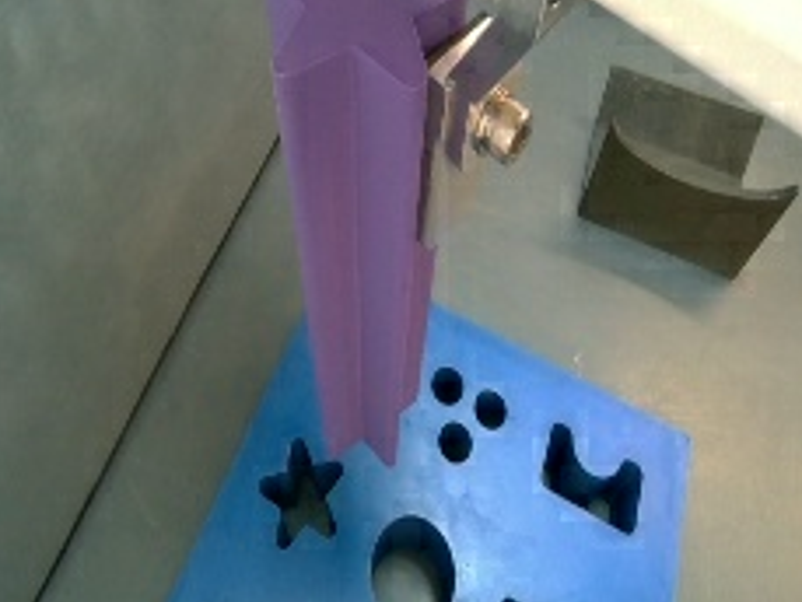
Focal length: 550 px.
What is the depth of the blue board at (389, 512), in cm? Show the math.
Physical span: about 25.1 cm
Opposite edges: (211, 512), (681, 512)
Apparent span = 681 - 211 = 470 px
Depth = focal length * physical span / apparent span = 550 * 25.1 / 470 = 29.4 cm
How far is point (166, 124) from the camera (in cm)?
40.1
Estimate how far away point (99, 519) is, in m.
0.342
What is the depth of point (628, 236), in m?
0.430
